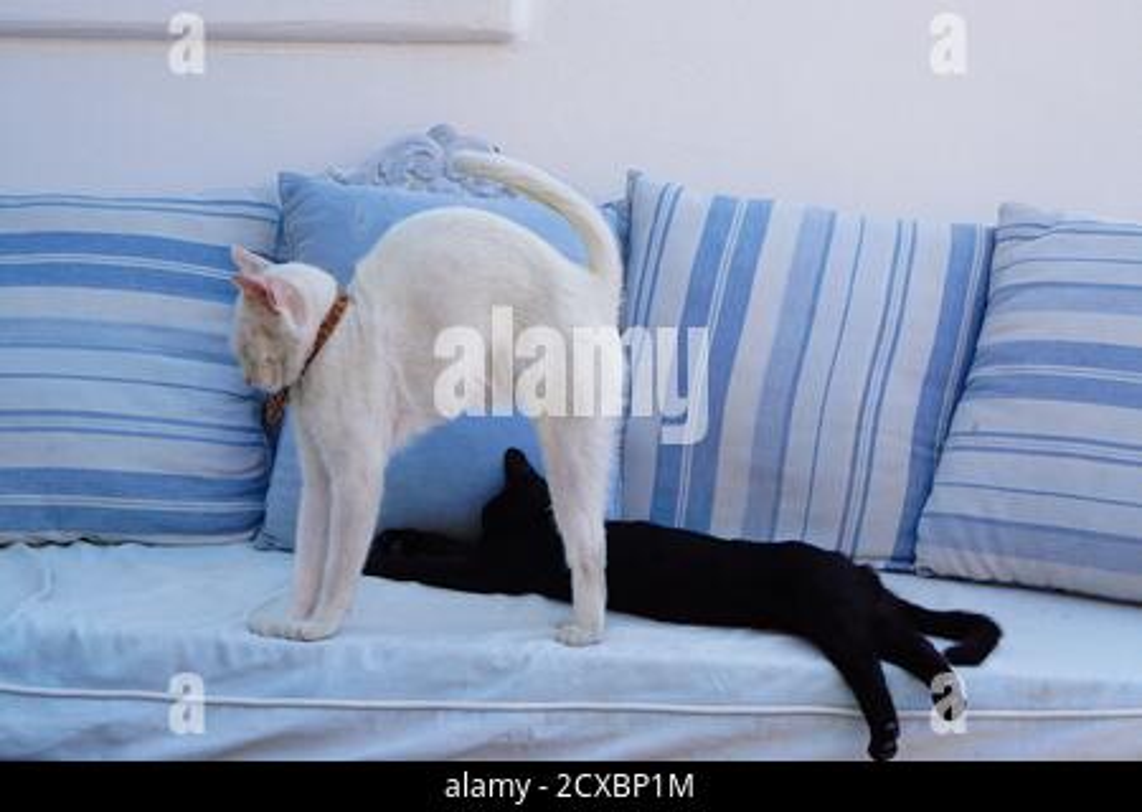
Which is nearer to the camera, would you say: the white cat at pixel <402, 376> or the blue striped pillow at pixel <800, 364>?
Answer: the white cat
Quick check: width of the blue striped pillow at pixel <800, 364> (cm)? Round it. Spell it out.
Answer: forty-three centimetres
how big is the black cat at pixel <706, 592> lengthwise
[cm] Round it. Spell it out.
Answer: sixty-five centimetres
